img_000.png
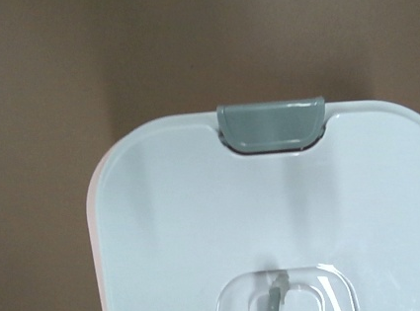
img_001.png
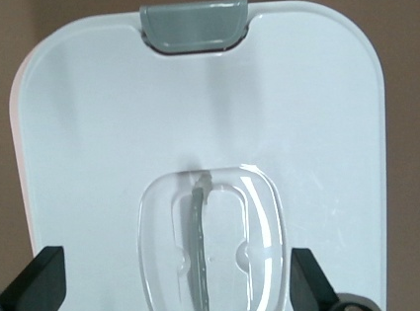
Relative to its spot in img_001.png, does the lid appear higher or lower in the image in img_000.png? Lower
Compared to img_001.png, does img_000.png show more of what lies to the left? Yes
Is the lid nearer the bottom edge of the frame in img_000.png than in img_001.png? Yes
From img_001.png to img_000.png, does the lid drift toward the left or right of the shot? Right
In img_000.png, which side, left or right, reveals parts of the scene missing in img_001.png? Left
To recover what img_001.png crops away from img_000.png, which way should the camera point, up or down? Up
